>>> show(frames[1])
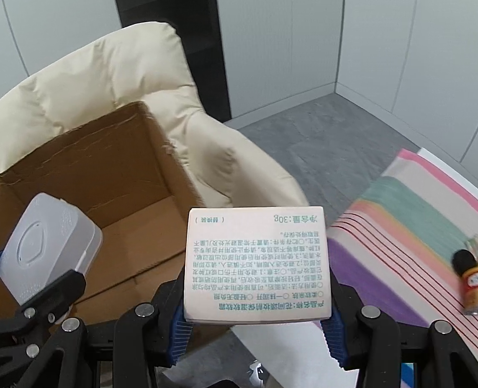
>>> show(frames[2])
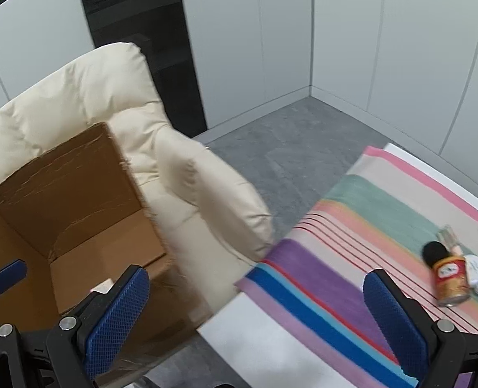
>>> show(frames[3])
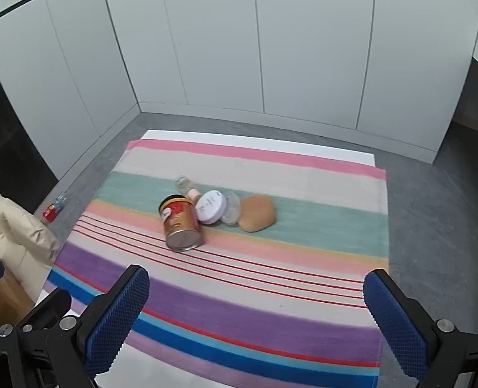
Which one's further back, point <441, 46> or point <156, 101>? point <156, 101>
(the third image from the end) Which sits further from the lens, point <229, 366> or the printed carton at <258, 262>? point <229, 366>
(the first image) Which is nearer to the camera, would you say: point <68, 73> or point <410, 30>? point <68, 73>
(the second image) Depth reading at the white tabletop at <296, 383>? ~25.0 centimeters
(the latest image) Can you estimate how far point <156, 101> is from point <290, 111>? ~86.2 centimeters
